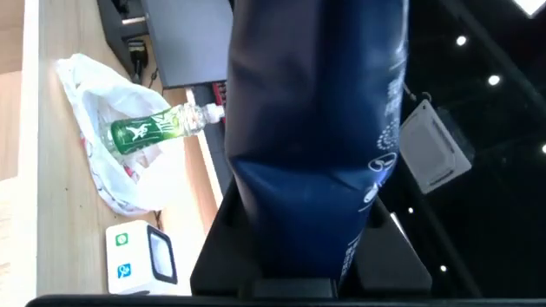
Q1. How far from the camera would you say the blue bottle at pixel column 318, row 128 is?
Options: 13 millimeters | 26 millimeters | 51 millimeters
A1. 51 millimeters

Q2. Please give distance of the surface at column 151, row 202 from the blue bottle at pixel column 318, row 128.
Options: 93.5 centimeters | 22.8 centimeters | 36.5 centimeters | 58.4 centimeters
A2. 58.4 centimeters

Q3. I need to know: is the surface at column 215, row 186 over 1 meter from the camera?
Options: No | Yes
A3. No

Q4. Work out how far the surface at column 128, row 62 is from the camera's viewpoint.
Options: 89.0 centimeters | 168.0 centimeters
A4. 89.0 centimeters

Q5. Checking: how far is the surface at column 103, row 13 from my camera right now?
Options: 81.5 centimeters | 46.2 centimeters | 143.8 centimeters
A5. 81.5 centimeters

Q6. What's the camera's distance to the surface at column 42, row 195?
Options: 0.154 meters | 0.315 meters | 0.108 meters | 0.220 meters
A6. 0.315 meters

